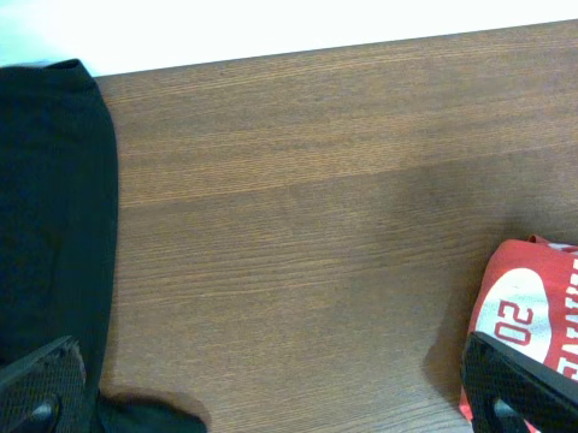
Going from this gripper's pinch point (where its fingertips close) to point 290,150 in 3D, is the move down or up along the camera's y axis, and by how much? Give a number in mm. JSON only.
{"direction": "up", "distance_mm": 104}

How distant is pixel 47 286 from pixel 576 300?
1.584 feet

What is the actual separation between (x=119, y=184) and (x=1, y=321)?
0.557 feet

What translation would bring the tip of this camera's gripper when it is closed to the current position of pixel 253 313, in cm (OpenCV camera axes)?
(-3.1, 6.3, 29.4)

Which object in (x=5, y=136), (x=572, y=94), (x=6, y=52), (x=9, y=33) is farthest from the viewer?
(x=572, y=94)

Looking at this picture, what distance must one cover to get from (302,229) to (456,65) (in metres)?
0.259

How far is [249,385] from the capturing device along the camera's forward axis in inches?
14.86

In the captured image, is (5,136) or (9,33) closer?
(9,33)

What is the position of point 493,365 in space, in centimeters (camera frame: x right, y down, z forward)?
(4.3, 3.2, 8.4)

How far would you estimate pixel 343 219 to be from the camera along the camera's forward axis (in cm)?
41.1

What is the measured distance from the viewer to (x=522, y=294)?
1.149ft

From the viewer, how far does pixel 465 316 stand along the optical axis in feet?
1.319

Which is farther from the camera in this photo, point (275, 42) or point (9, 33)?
point (275, 42)

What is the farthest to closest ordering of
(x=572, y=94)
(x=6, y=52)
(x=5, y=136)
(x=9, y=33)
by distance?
1. (x=572, y=94)
2. (x=5, y=136)
3. (x=6, y=52)
4. (x=9, y=33)

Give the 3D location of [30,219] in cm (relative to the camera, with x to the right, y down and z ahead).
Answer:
(-25.8, 0.3, 37.9)

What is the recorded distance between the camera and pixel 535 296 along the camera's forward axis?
1.142ft

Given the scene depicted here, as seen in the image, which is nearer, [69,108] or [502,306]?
[502,306]

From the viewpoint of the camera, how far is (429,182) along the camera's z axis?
1.389 feet

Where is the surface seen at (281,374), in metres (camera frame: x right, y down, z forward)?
(-0.008, 0.155, 0.381)

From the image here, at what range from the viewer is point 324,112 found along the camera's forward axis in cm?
42.9

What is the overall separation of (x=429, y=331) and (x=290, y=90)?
292 millimetres

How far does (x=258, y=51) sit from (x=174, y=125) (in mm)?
123

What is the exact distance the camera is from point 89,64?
15.64 inches

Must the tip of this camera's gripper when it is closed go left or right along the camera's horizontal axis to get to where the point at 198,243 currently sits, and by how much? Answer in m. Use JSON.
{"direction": "left", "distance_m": 0.089}

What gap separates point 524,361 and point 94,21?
396mm

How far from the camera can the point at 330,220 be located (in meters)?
0.410

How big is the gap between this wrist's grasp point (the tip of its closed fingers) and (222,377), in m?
0.313
